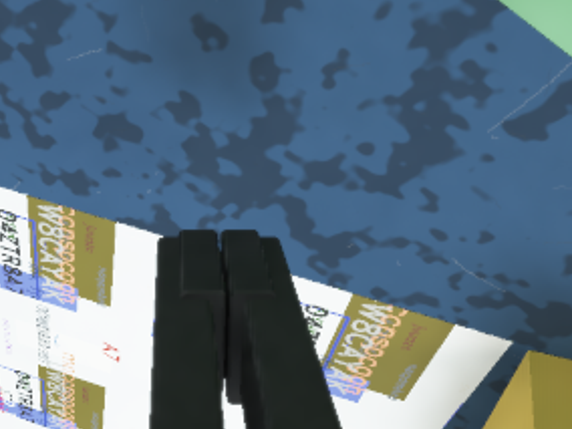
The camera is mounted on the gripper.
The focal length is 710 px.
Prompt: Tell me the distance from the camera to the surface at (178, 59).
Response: Approximately 16.5 cm

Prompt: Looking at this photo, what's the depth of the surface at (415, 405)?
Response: Approximately 24.8 cm

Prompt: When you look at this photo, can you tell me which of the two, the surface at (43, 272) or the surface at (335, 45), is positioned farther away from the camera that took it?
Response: The surface at (43, 272)

